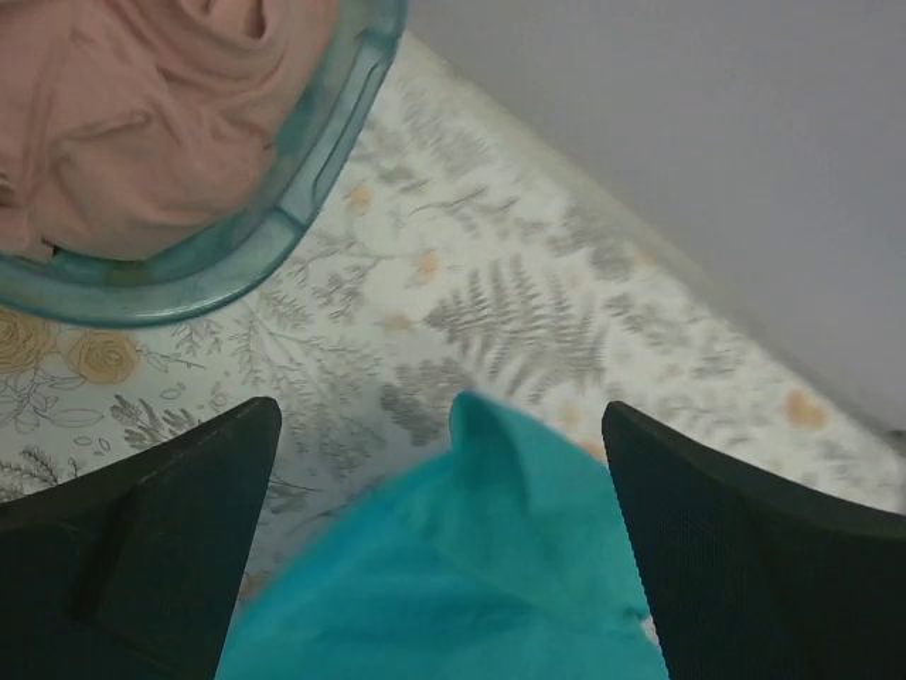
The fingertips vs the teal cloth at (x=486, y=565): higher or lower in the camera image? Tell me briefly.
In the camera image, the fingertips appear higher than the teal cloth at (x=486, y=565).
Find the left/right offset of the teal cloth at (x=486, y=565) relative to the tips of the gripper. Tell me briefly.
It's 0.027 m right.
